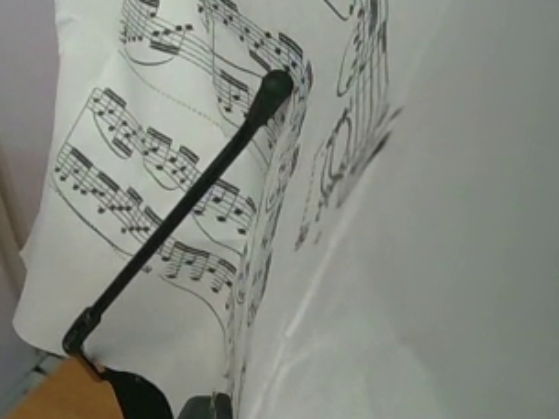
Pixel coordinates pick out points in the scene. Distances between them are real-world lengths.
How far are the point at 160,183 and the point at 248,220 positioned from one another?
29 millimetres

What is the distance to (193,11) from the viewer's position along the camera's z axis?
0.508ft

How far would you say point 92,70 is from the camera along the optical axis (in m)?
0.186

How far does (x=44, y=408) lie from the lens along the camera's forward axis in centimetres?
80.6

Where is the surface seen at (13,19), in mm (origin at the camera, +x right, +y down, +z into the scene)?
(-254, -182, 664)

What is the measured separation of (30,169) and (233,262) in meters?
0.663

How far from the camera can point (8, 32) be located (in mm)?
676

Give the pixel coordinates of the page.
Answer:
(526,204)

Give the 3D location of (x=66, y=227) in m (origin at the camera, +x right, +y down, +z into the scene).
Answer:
(-0.058, 0.005, 0.192)

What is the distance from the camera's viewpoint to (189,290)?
174 mm

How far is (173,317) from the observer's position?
7.12 inches

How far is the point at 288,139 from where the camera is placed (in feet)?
0.430

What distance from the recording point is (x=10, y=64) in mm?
699
